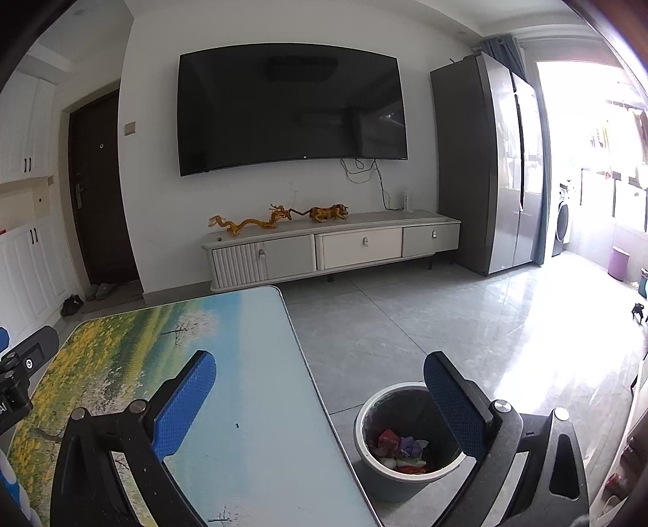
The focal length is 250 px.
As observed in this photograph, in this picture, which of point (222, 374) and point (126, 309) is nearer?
point (222, 374)

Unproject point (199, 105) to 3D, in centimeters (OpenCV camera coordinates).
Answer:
(-72.6, -106.7, 108.9)

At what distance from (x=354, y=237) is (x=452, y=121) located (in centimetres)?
131.7

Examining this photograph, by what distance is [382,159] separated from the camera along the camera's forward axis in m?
1.598

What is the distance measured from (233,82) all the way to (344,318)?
5.150 feet

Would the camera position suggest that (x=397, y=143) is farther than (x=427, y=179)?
No

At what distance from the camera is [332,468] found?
0.191 m

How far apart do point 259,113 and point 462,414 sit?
5.387 feet

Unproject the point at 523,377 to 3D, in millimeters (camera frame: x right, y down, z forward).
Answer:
(850, 395, 728)

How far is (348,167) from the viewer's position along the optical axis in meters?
1.605

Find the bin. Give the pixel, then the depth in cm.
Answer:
(408, 438), 48.4 cm

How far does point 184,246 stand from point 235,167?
61.1cm

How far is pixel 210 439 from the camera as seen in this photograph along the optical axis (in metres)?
0.218

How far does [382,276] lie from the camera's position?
5.668ft

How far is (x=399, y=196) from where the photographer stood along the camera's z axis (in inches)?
71.34

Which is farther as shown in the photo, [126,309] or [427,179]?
[427,179]

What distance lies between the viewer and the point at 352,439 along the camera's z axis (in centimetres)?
64.3

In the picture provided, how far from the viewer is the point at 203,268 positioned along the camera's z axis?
1558mm
